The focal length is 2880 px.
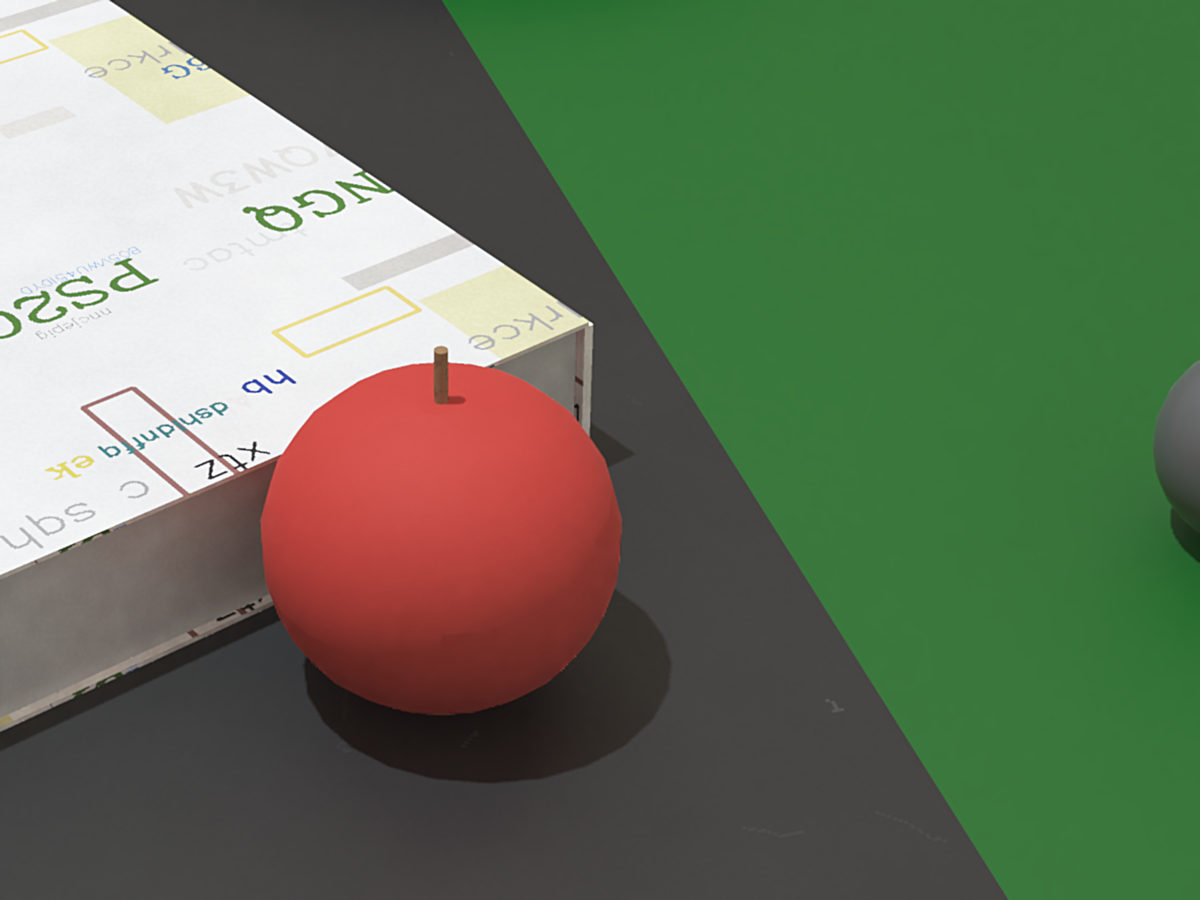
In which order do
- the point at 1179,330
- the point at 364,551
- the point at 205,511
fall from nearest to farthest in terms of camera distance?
the point at 364,551, the point at 205,511, the point at 1179,330

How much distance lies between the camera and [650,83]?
27.47 inches

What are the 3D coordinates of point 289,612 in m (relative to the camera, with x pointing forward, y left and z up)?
(0.484, 0.052, -0.027)

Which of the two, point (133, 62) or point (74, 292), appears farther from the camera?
point (133, 62)

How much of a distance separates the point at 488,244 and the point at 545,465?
0.164 metres

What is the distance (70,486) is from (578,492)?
0.091 metres

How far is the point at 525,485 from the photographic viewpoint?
47.3cm

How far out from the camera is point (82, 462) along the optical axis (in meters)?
0.507

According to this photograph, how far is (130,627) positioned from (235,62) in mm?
229

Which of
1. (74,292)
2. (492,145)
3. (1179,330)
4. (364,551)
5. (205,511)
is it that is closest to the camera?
(364,551)

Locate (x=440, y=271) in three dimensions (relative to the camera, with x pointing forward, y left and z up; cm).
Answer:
(56.2, 3.1, 3.5)

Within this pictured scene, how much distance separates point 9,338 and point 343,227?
2.89 inches

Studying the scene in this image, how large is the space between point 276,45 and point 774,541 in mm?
228

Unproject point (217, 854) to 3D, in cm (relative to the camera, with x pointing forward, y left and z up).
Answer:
(47.3, 6.3, -6.7)

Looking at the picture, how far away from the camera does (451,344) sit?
1.774 feet

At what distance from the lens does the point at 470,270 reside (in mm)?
563

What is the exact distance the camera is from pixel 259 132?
60.5cm

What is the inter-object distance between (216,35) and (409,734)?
268 mm

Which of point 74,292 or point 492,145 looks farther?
point 492,145

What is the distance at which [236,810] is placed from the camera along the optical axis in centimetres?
48.2

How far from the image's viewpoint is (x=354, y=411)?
48.3 cm

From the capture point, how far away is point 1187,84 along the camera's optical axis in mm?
705

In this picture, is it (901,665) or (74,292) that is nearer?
(901,665)
